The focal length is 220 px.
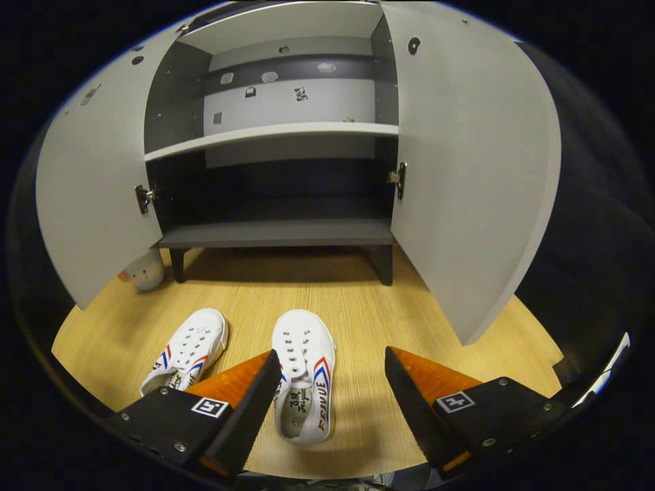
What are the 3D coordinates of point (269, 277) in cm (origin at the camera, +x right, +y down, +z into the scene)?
(-13.2, 8.3, 47.4)

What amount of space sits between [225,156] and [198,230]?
29.0 centimetres

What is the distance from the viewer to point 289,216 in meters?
0.44

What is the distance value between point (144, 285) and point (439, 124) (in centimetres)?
64.6

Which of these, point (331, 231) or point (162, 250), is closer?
point (331, 231)

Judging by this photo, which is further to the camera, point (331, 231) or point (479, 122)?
point (331, 231)

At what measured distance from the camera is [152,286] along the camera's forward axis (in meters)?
0.39

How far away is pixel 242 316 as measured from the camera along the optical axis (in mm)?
368

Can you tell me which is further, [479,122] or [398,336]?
[398,336]

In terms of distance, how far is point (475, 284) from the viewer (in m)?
0.15

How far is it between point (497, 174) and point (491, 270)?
0.272 ft

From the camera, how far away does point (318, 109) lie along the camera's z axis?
0.48 m

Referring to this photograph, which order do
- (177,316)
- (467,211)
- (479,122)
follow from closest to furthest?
(479,122), (467,211), (177,316)

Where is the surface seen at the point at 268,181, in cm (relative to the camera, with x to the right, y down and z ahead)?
(-16.8, -21.0, 58.0)

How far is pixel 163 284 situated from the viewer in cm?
43.5

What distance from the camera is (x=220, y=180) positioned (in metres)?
0.56

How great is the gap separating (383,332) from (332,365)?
4.79 inches

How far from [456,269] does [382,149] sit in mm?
411

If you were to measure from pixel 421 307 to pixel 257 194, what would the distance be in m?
0.54

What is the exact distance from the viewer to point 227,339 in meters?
0.32

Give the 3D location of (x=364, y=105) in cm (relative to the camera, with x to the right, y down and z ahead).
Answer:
(10.0, -43.8, 47.3)

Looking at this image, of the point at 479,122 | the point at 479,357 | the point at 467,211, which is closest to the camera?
the point at 479,122

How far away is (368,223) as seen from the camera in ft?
1.33
